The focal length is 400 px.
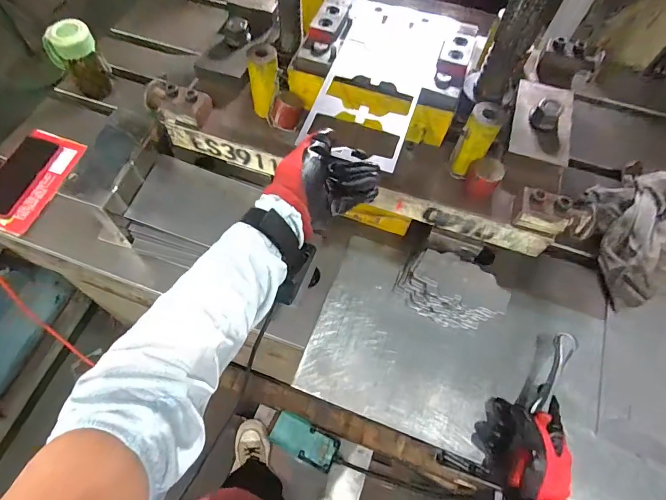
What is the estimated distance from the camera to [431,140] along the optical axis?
22.95 inches

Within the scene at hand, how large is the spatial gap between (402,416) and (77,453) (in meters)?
0.42

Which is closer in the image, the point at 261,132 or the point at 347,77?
the point at 347,77

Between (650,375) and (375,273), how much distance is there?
1.338 feet

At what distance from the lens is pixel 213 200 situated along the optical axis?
641mm

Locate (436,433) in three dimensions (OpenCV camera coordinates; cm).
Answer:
(13.7, 24.5, 53.3)

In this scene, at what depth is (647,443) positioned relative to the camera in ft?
1.78

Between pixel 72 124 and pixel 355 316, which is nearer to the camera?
pixel 355 316

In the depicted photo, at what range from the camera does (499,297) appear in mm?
570

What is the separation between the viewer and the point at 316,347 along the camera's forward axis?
0.57 metres

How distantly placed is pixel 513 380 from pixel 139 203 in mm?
602

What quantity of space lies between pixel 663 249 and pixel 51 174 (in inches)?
39.71

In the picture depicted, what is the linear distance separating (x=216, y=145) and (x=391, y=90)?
0.881 feet

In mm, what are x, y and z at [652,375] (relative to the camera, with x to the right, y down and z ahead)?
(450, 177, 581)

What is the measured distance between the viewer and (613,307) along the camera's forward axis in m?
0.62

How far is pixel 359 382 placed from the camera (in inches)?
21.78

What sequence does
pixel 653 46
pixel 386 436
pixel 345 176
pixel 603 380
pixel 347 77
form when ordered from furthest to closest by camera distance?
pixel 386 436 → pixel 653 46 → pixel 603 380 → pixel 347 77 → pixel 345 176

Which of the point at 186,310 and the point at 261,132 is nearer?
the point at 186,310

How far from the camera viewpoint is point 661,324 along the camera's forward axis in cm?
60.9

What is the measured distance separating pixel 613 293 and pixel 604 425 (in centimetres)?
19.5

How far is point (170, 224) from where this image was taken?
23.99 inches

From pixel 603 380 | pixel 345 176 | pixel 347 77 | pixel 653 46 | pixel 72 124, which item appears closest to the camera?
pixel 345 176

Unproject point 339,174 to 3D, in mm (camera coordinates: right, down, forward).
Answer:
(6, -86, 459)
